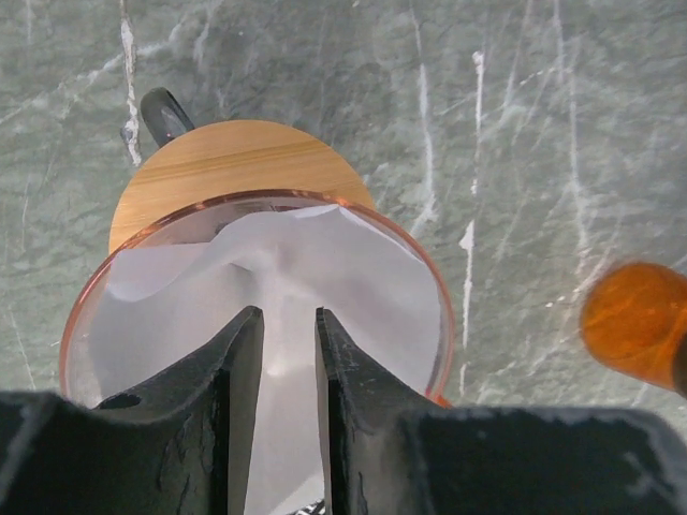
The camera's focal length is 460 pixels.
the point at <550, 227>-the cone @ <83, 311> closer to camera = The cone @ <83, 311>.
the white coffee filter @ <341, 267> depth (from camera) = 13.1 cm.
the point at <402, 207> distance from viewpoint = 32.6 cm.
